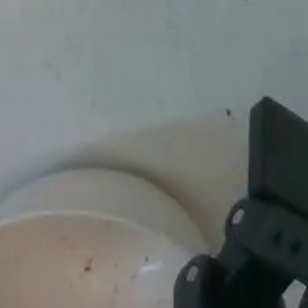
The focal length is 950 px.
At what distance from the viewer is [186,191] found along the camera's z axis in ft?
1.48

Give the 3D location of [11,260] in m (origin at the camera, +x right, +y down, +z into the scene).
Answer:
(-0.066, 0.050, 0.463)

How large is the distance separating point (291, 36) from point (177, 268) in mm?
138

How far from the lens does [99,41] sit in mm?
402

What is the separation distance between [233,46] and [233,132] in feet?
0.15

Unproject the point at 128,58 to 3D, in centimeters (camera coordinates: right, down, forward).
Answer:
(-1.0, -4.0, 40.5)

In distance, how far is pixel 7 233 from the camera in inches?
17.66

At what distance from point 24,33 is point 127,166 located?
0.263 ft

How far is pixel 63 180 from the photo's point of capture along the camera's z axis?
417mm

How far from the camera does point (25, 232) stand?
0.46 meters

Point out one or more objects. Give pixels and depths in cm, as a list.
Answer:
- bowl (74,279): 48.5 cm

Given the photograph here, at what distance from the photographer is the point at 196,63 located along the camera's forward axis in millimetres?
402

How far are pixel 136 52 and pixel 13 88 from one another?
5.9 cm

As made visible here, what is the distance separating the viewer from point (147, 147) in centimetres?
43.6

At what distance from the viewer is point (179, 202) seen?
1.493 ft
